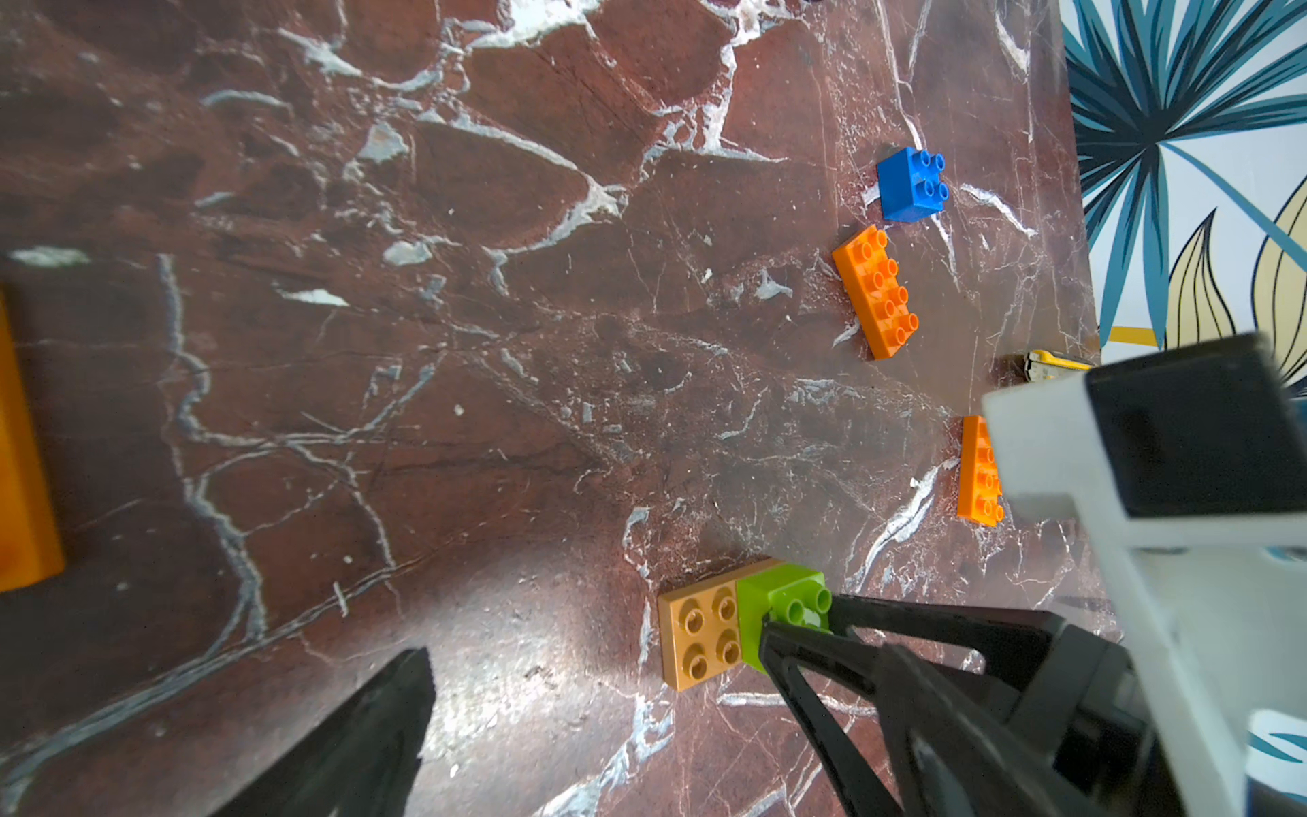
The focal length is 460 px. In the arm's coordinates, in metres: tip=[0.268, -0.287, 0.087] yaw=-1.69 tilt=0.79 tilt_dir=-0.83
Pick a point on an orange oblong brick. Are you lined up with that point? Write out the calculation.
Orange oblong brick: at (868, 270)
Spot straight below the gripper: (535, 585)
Gap right in the picture ≈ 0.177 m
Gap up in the picture ≈ 0.134 m
Picture right, in the arm's axes = (cos(yaw), sin(yaw)) = (cos(-1.69), sin(-1.69)) = (-0.119, -0.993)
Picture up, in the arm's axes = (-sin(yaw), cos(yaw)) = (0.993, -0.119)
Move = gap right × picture right + gap up × picture up = 0.177 × (-0.119, -0.993) + 0.134 × (0.993, -0.119) = (0.112, -0.192) m
Goal = tip + move = (0.268, -0.287) + (0.112, -0.192) = (0.380, -0.479) m
Distance to move = √(0.112² + (-0.192)²) = 0.222 m
Lined up (within 0.02 m)? 0.222 ≥ 0.02, so no
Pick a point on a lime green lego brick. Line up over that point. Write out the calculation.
Lime green lego brick: at (787, 594)
Spot straight below the gripper: (535, 585)
Gap right in the picture ≈ 0.089 m
Gap up in the picture ≈ -0.010 m
Picture right, in the arm's axes = (cos(yaw), sin(yaw)) = (cos(-1.69), sin(-1.69)) = (-0.119, -0.993)
Picture up, in the arm's axes = (-sin(yaw), cos(yaw)) = (0.993, -0.119)
Move = gap right × picture right + gap up × picture up = 0.089 × (-0.119, -0.993) + (-0.010) × (0.993, -0.119) = (-0.021, -0.087) m
Goal = tip + move = (0.268, -0.287) + (-0.021, -0.087) = (0.247, -0.374) m
Distance to move = √((-0.021)² + (-0.087)²) = 0.089 m
Lined up before moving (within 0.02 m)? 0.089 ≥ 0.02, so no
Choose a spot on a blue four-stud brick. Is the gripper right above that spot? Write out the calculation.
Blue four-stud brick: at (914, 194)
Spot straight below the gripper: (535, 585)
Gap right in the picture ≈ 0.208 m
Gap up in the picture ≈ 0.179 m
Picture right, in the arm's axes = (cos(yaw), sin(yaw)) = (cos(-1.69), sin(-1.69)) = (-0.119, -0.993)
Picture up, in the arm's axes = (-sin(yaw), cos(yaw)) = (0.993, -0.119)
Move = gap right × picture right + gap up × picture up = 0.208 × (-0.119, -0.993) + 0.179 × (0.993, -0.119) = (0.153, -0.228) m
Goal = tip + move = (0.268, -0.287) + (0.153, -0.228) = (0.421, -0.515) m
Distance to move = √(0.153² + (-0.228)²) = 0.275 m
Lined up (within 0.02 m)? 0.275 ≥ 0.02, so no
